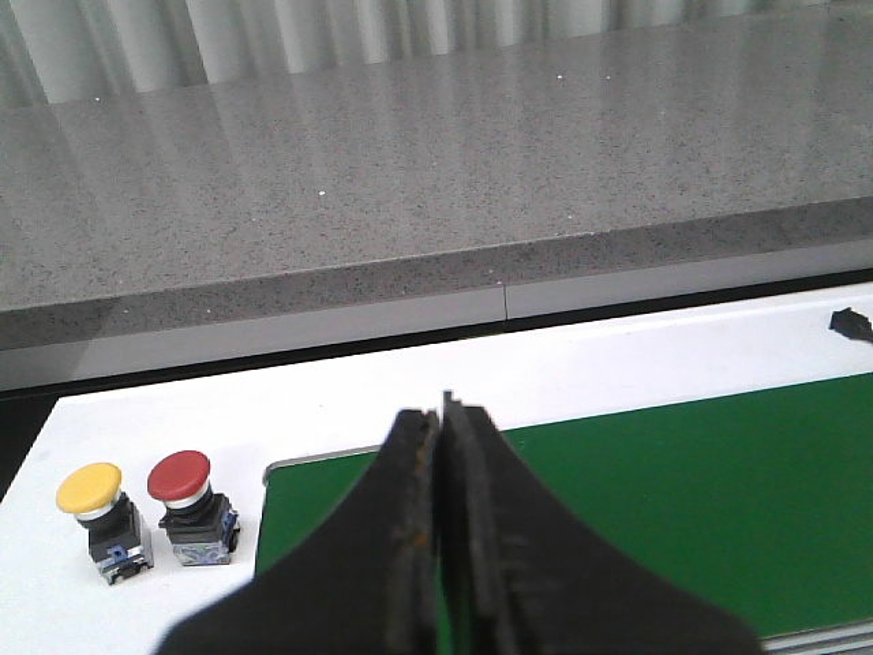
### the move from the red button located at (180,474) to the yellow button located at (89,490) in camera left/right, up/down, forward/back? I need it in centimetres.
left by 5.5; down by 0.9; back by 0.3

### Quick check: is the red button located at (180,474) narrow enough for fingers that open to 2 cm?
No.

